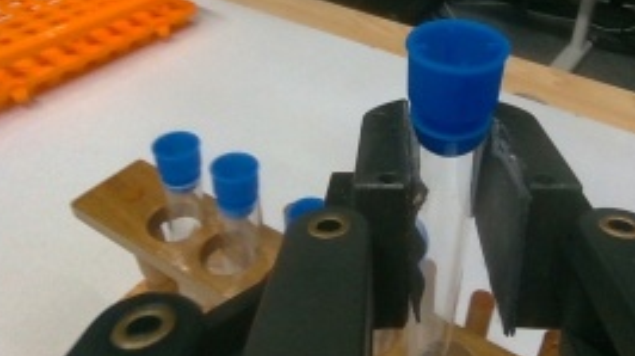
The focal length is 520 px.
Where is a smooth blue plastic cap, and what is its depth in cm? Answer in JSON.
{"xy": [235, 168], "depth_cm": 17.7}
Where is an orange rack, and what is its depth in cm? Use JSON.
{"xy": [1, 44], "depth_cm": 40.3}
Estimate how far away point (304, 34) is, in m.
0.524
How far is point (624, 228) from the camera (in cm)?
7.0
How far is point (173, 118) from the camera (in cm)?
40.6
